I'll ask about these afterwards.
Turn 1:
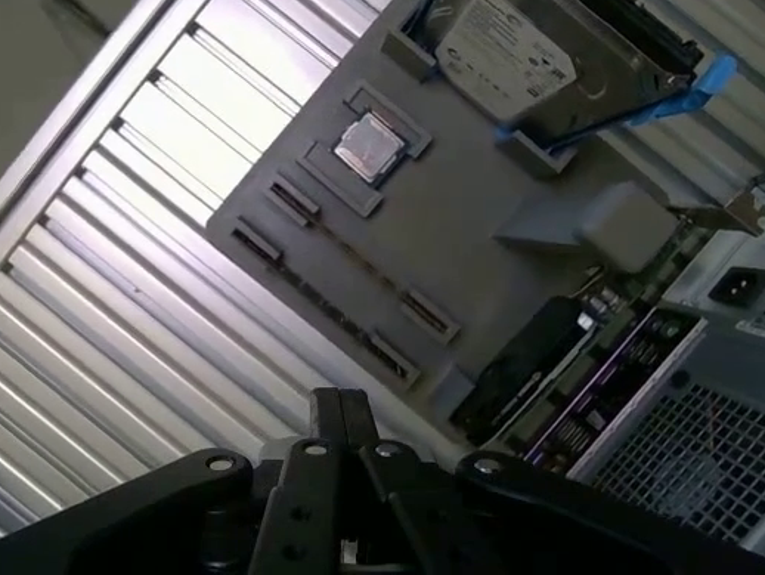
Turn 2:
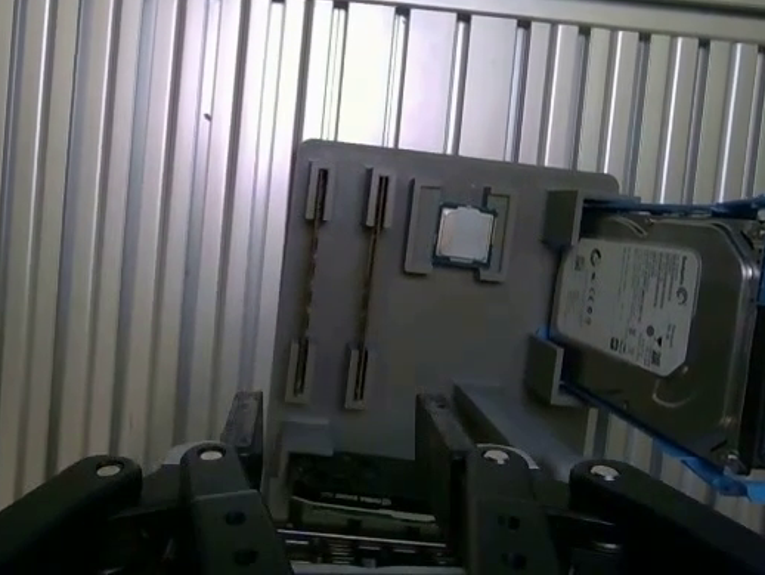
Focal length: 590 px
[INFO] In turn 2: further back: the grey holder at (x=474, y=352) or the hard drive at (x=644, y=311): the grey holder
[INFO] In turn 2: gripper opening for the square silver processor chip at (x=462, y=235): 0.03 meters
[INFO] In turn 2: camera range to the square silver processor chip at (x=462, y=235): 0.35 meters
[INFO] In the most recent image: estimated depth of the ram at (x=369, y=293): 0.36 meters
